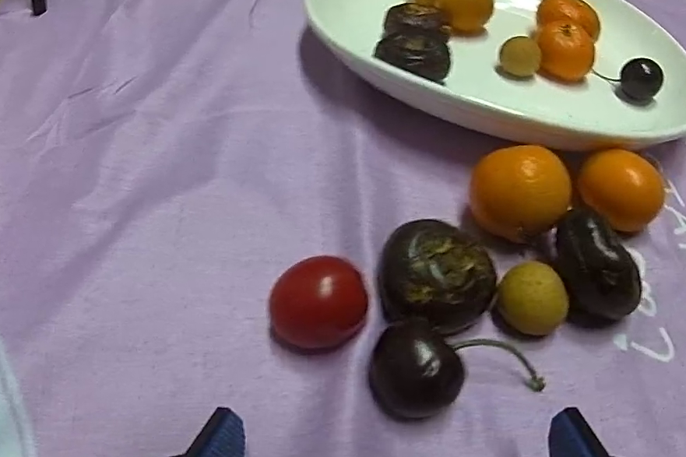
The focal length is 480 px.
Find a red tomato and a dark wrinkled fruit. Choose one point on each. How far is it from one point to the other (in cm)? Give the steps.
Red tomato: pixel (318, 302), depth ≈ 14.2 cm
Dark wrinkled fruit: pixel (435, 274), depth ≈ 15.3 cm
Difference in the image plane ≈ 3.7 cm
Depth difference = 15.3 − 14.2 = 1.1 cm
Total distance = √(difference in the image plane² + depth difference²) = √(3.7² + 1.1²) = 3.9 cm
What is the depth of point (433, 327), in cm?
14.6
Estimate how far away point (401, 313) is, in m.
0.154
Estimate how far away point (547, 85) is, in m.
0.250
